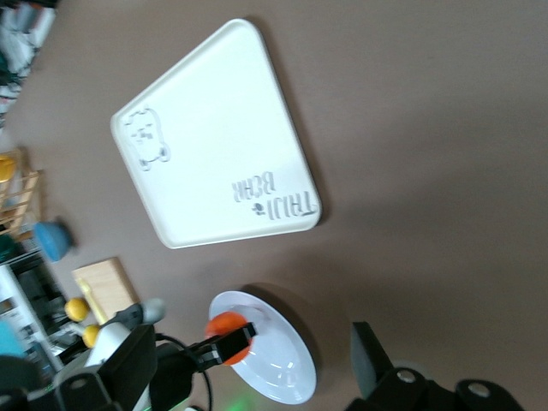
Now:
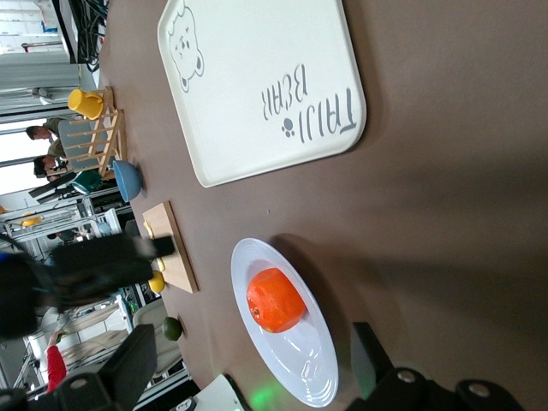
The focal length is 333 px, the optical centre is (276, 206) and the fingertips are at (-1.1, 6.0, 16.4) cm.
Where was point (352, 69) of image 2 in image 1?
[310, 182]
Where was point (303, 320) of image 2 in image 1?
[279, 341]
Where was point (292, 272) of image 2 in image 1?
[267, 307]
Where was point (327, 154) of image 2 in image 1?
[293, 231]
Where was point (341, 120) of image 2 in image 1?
[302, 208]
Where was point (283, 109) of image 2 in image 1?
[254, 197]
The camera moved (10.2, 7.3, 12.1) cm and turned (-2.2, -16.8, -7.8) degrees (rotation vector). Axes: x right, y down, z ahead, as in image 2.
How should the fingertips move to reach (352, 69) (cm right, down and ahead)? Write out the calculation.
Match in image 1: (310, 182)
Lens distortion: small
With the camera's turn undone = (310, 182) rotated by (2.2, 16.8, 7.8) degrees = (419, 179)
Shift in y = 179 - 69 = 110 px
Pixels from centre = 179 - 206 = -27 px
Depth = (focal length × move down - pixels from centre × move ahead) / shift = (333 × 7.3 - (-27) × 12.1) / 110 = (2430.9 - (-326.7)) / 110 = 2757.6 / 110 = 25.1 cm
Right of the camera = (x - centre x) × depth / focal length = (352 - 276) × 25.1 / 333 = 5.7 cm
Down from the camera = (y - centre y) × depth / focal length = (69 - 206) × 25.1 / 333 = -10.3 cm
Offset = (right, down, depth) - fingertips = (5.7, -10.3, 25.1) - (-1.1, 6.0, 16.4) = (6.8, -16.3, 8.7) cm
If I closed now, would that point be between the fingertips? no
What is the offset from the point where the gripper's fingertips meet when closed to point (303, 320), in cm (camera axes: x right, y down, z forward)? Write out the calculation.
Match in image 1: (279, 341)
Lens distortion: small
With the camera's turn undone = (279, 341) rotated by (2.2, 16.8, 7.8) degrees = (360, 337)
Shift in x = 360 - 303 = 57 px
Pixels from centre = 360 - 276 = 84 px
Depth = (focal length × move right - pixels from centre × move ahead) / shift = (333 × 10.2 - 84 × 12.1) / 57 = (3396.6 - 1016.4) / 57 = 2380.2 / 57 = 41.8 cm
Right of the camera = (x - centre x) × depth / focal length = (303 - 276) × 41.8 / 333 = 3.4 cm
Down from the camera = (y - centre y) × depth / focal length = (320 - 206) × 41.8 / 333 = 14.3 cm
Offset = (right, down, depth) - fingertips = (3.4, 14.3, 41.8) - (-1.1, 6.0, 16.4) = (4.5, 8.3, 25.4) cm
If I closed now, would that point be between the fingertips? no
